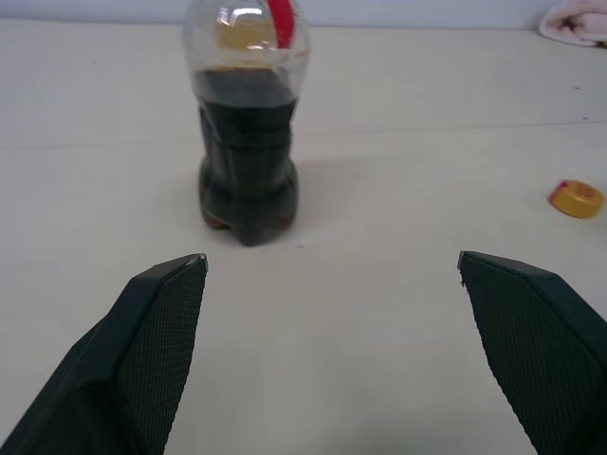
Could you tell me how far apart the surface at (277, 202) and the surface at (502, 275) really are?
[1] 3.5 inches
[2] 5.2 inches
[2]
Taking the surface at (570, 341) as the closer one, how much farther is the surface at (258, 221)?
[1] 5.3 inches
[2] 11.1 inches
[1]
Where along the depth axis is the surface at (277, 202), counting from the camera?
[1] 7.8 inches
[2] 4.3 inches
[1]
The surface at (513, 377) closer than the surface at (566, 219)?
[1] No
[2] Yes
[2]
